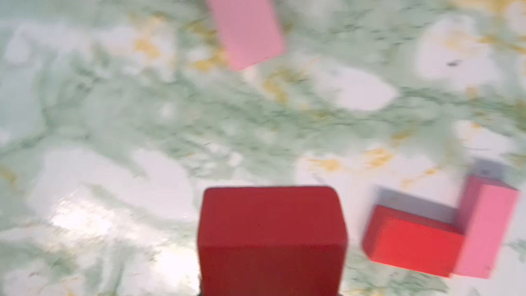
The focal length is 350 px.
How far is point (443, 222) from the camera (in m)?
0.24
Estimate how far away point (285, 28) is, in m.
0.19
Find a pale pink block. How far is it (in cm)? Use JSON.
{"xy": [487, 206], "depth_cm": 23.3}
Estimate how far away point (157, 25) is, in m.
0.18
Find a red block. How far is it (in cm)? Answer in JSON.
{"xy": [272, 239], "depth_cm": 7.1}
